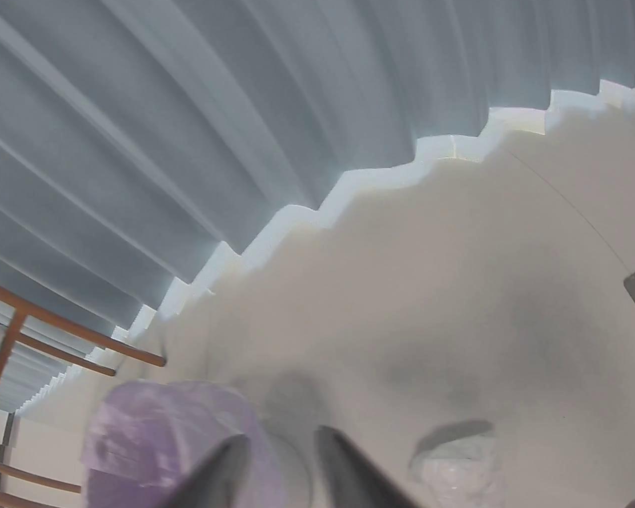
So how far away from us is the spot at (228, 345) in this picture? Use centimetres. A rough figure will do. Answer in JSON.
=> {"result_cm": 52}
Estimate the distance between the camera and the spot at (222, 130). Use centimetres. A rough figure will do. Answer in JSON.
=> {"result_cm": 52}
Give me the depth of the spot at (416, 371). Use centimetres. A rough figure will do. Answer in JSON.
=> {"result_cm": 33}
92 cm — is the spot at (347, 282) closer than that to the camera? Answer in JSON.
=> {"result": true}
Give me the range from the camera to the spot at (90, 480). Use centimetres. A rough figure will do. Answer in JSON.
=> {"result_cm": 15}
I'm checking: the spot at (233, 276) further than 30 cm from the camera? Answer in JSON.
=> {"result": true}
